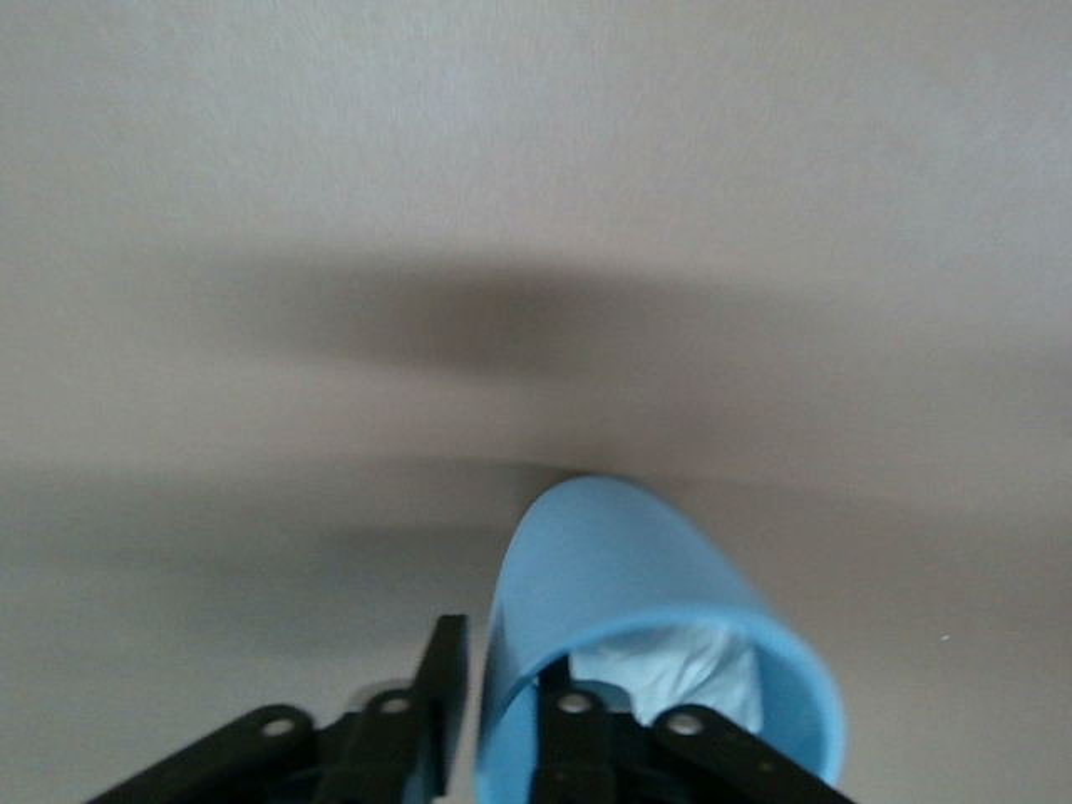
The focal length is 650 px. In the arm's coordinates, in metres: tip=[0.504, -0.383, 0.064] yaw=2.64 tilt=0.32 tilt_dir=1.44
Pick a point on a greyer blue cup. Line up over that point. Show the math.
Greyer blue cup: pixel (605, 561)
Going straight down, the gripper lands at: (500, 654)
Offset right in the image ≈ 0.030 m
Offset up in the image ≈ 0.016 m
Image right, in the arm's axes = (cos(yaw), sin(yaw)) = (cos(2.64), sin(2.64)) = (-0.877, 0.481)
Image up, in the arm's axes = (-sin(yaw), cos(yaw)) = (-0.481, -0.877)
Move = offset right × image right + offset up × image up = 0.030 × (-0.877, 0.481) + 0.016 × (-0.481, -0.877) = (-0.034, 0.000) m
Target = tip + move = (0.504, -0.383) + (-0.034, 0.000) = (0.470, -0.383) m
Length of the move = √((-0.034)² + 0.000²) = 0.034 m
Lined up before the move (within 0.02 m)? 0.034 ≥ 0.02, so no
